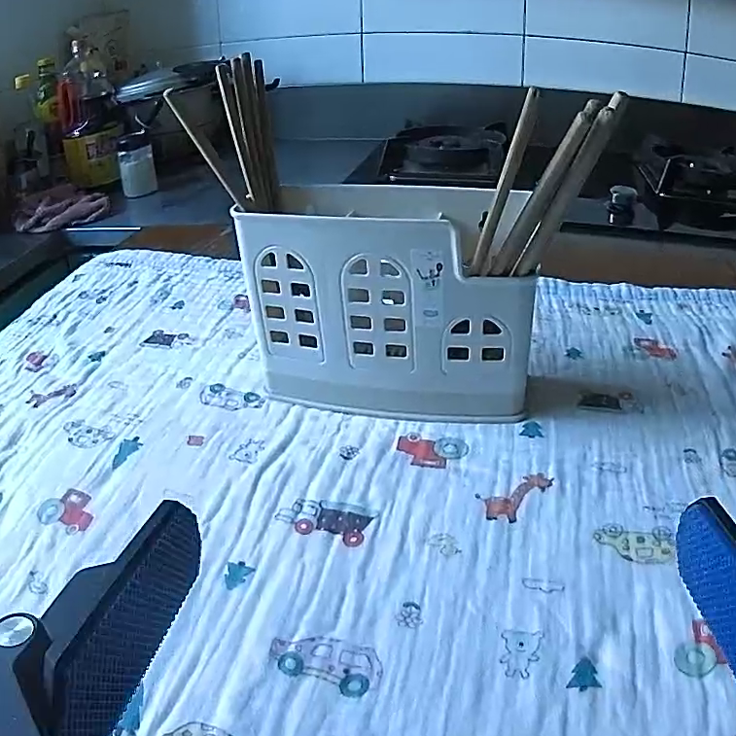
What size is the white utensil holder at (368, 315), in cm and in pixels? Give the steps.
Actual size ≈ 18.5 cm
Edge pixels: (250, 298), (533, 306)
Size in pixels = sqrt((533 - 250)^2 + (306 - 298)^2) = 283 px
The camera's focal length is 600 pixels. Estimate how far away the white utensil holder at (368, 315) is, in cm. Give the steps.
Distance from the camera = focal length * actual size / size in pixels = 600 * 18.5 / 283 = 39.2 cm
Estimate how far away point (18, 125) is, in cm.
87.3
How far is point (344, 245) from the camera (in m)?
0.349
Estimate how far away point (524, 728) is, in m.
0.218
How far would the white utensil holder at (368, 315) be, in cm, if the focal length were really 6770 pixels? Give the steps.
Distance from the camera = focal length * actual size / size in pixels = 6770 * 18.5 / 283 = 442.6 cm
